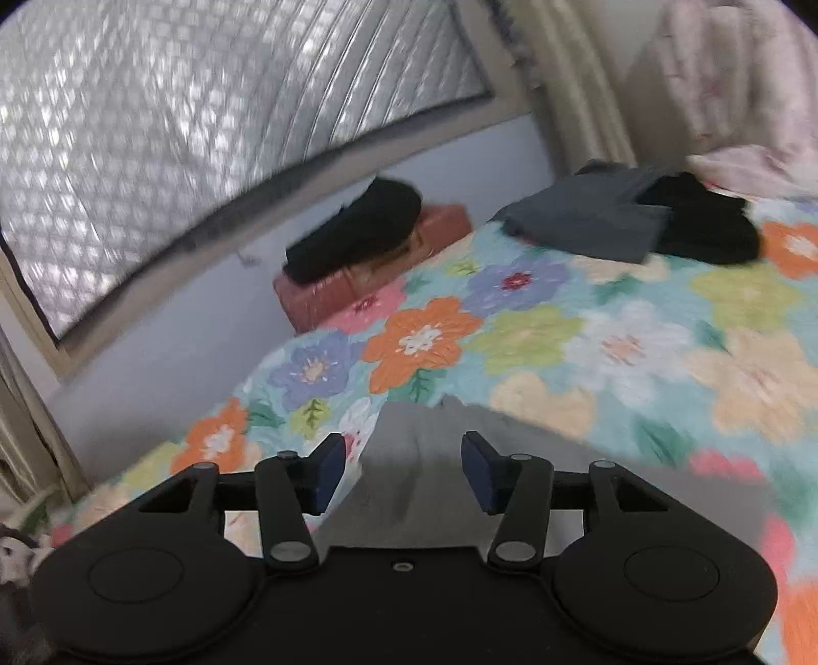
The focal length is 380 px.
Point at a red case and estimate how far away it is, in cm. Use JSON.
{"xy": [308, 306], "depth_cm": 66.6}
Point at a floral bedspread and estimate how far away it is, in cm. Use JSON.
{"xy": [671, 361], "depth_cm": 26.9}
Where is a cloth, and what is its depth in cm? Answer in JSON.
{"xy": [413, 497], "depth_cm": 26.3}
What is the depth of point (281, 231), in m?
0.918
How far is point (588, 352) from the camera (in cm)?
32.0
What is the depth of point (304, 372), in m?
0.505
